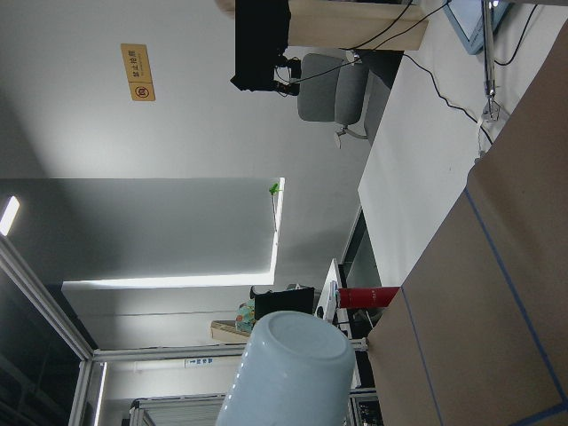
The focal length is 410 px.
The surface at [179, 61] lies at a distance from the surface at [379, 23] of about 1736 millimeters.
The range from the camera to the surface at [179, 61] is 2574 millimeters.
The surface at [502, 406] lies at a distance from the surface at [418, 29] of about 979 millimeters.
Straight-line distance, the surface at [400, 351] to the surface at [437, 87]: 727 millimeters.
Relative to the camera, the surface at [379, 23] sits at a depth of 1166 millimeters.
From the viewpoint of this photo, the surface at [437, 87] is 1113 millimeters away.
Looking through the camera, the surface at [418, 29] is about 1174 millimeters away.
